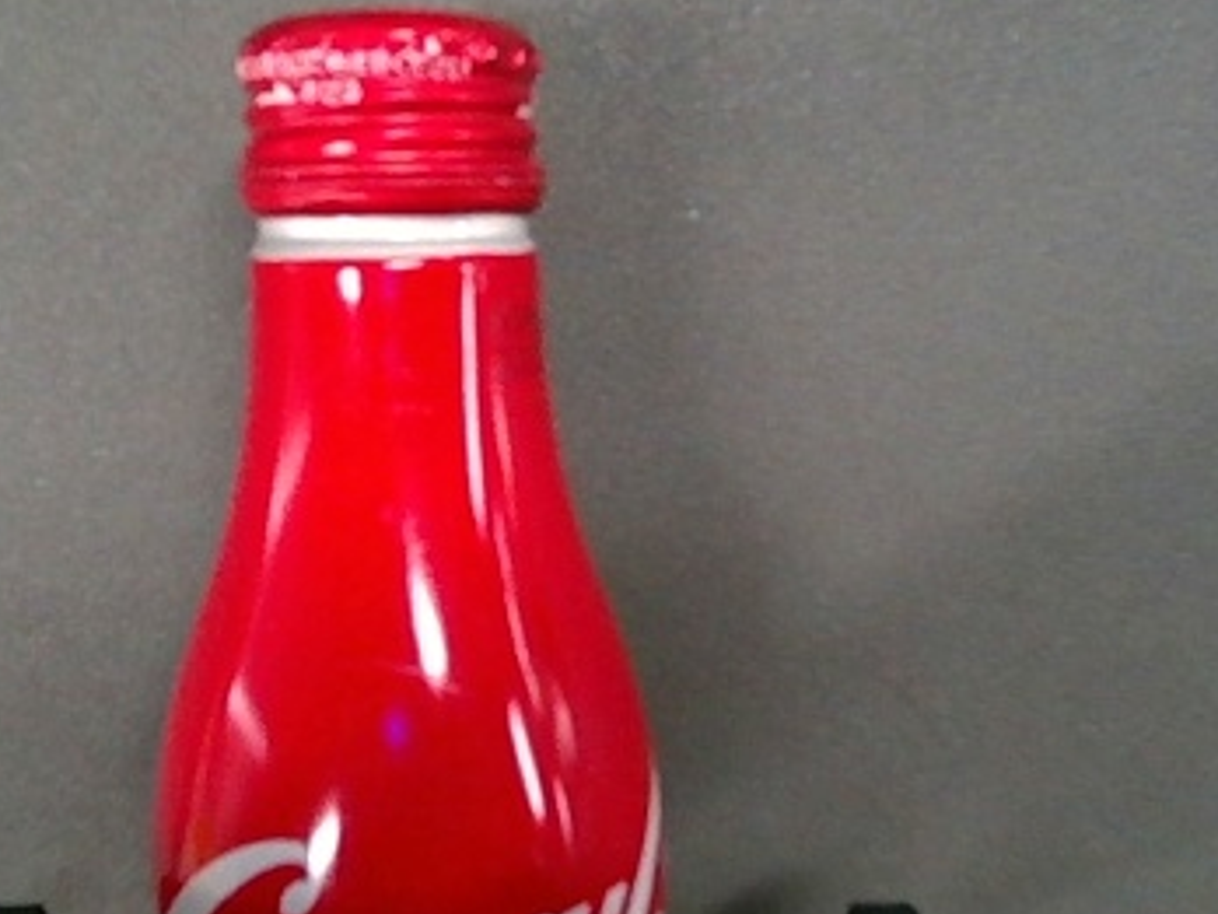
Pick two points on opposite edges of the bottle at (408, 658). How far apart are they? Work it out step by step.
Real size ≈ 4.1 cm
Endpoints: (187, 658), (624, 658)
Apparent size = 624 − 187 = 437 px
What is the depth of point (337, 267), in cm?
11.8
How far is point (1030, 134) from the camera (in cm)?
15.2
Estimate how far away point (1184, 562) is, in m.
0.161
